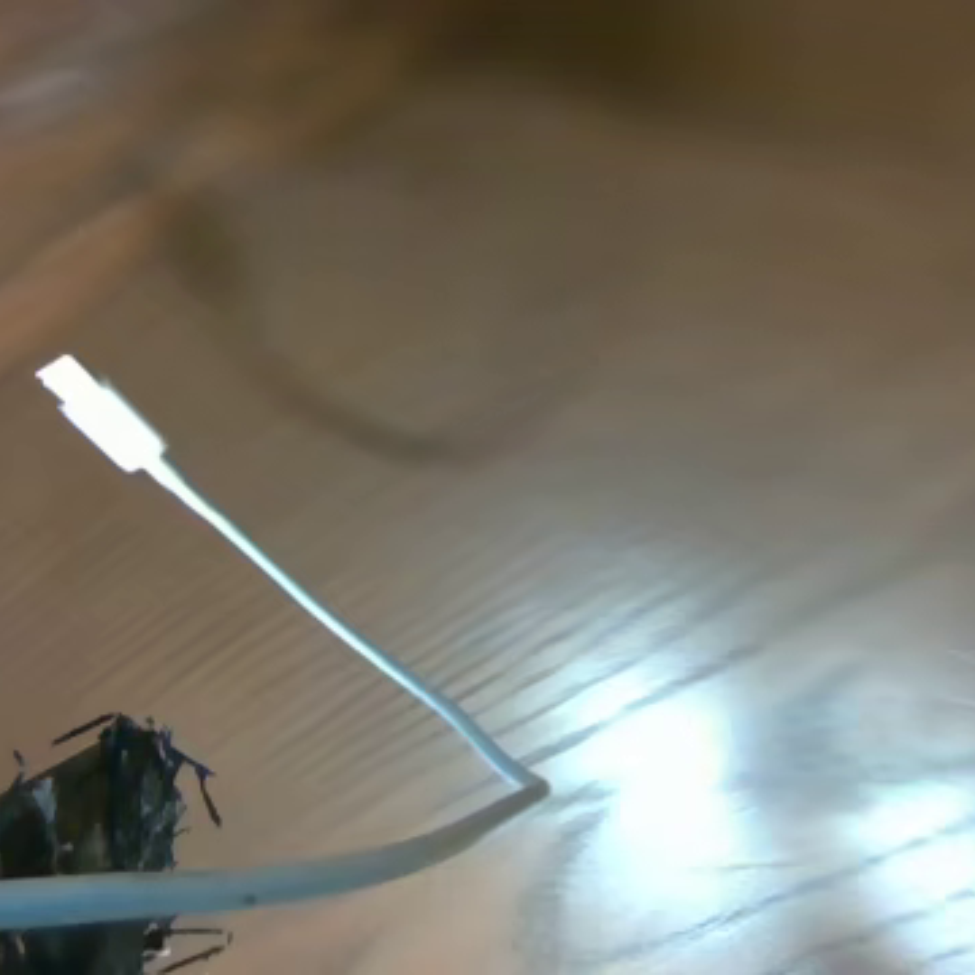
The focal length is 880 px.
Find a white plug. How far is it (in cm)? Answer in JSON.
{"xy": [101, 415], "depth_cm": 22.1}
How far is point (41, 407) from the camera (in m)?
0.221
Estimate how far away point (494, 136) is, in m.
0.198
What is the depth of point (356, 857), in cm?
24.6
